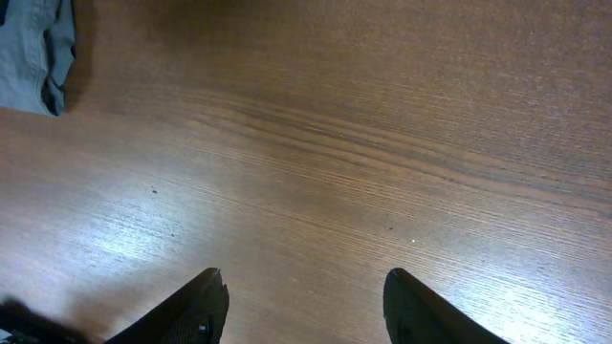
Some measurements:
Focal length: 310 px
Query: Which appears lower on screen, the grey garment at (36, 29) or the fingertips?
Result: The fingertips.
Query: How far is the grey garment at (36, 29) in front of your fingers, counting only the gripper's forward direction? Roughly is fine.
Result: 28 cm.
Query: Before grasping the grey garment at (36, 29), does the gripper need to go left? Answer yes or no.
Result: Yes.
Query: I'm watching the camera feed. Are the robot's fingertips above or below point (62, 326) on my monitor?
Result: Above.
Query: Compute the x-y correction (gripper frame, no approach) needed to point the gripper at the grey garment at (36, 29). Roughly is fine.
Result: 28 cm left / 7 cm up.
